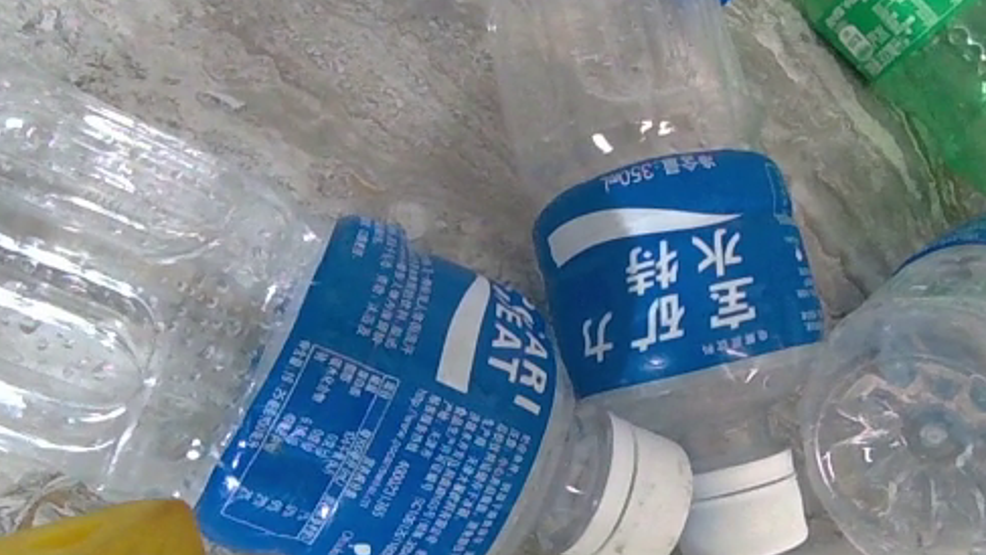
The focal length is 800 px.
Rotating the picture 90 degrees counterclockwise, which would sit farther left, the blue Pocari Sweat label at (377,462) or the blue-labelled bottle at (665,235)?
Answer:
the blue-labelled bottle
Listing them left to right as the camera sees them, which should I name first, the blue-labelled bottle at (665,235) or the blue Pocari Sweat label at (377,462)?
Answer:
the blue Pocari Sweat label
